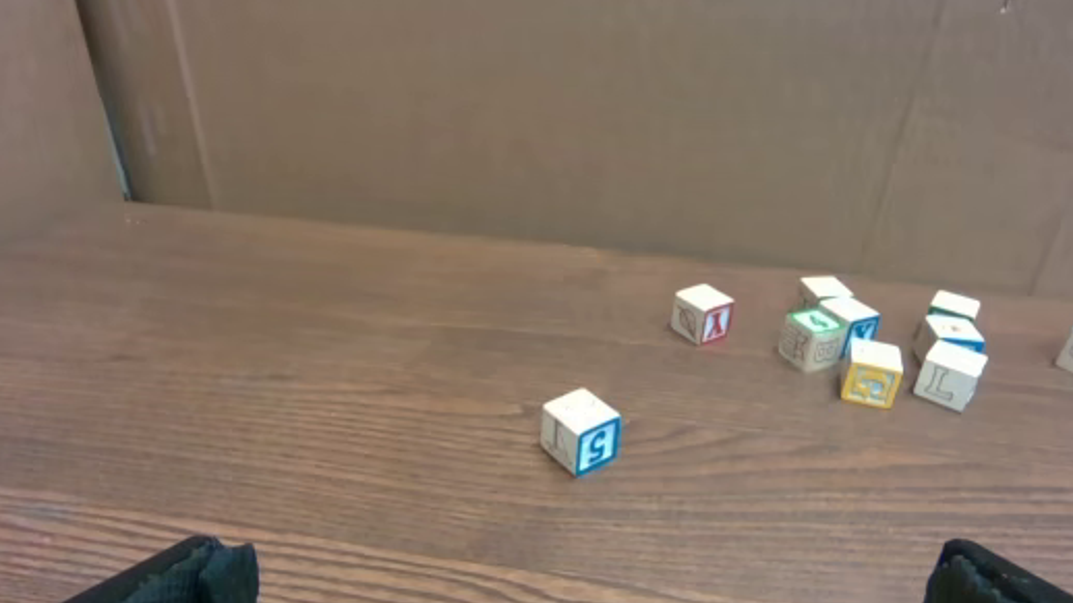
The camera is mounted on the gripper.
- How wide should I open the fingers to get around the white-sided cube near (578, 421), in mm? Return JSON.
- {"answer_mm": 45}
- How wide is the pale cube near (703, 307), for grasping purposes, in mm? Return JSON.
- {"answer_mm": 40}
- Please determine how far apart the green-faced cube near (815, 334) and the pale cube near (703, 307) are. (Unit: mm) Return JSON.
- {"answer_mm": 75}
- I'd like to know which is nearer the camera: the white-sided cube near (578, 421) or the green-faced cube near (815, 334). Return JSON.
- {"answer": "white-sided cube"}
